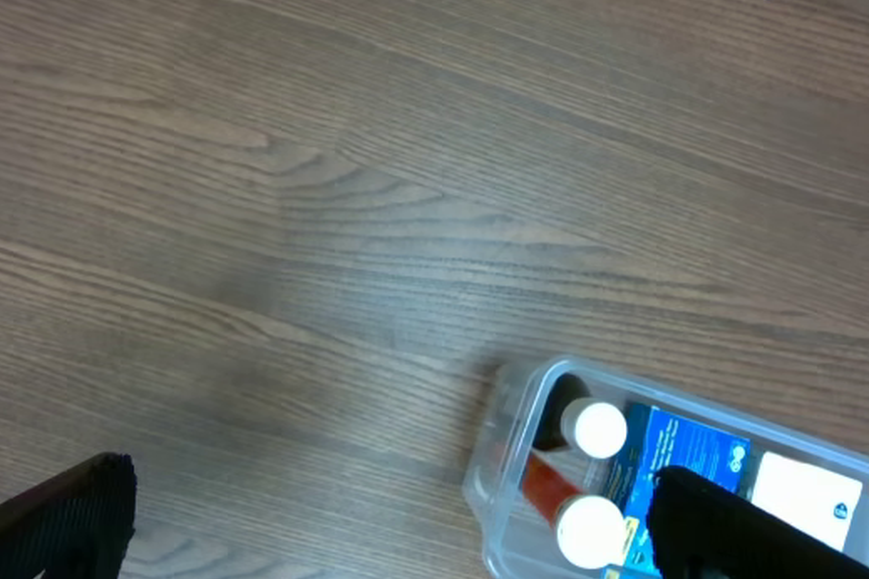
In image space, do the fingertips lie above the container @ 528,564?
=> Yes.
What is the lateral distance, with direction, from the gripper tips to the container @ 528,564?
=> Roughly 8.4 centimetres to the right for the container @ 528,564.
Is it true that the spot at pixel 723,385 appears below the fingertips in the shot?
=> No.
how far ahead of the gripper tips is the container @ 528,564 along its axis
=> 15.4 centimetres forward.
